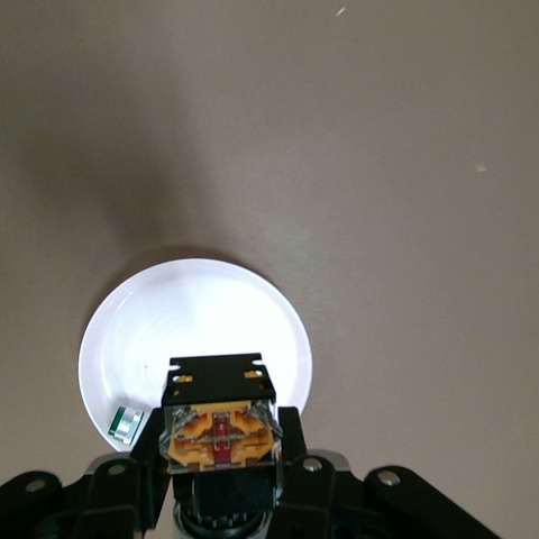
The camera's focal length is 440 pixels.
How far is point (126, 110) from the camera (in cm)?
32.5
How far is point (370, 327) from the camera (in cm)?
37.0
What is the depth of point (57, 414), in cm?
36.0
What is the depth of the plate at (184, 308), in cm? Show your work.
Real span ≈ 17.9 cm
Edge pixels: (78, 372), (300, 320)
Span in pixels = √((300 − 78)² + (372 − 320)²) = 228 px
Depth = focal length × real span / span in pixels = 440 × 17.9 / 228 = 34.5 cm
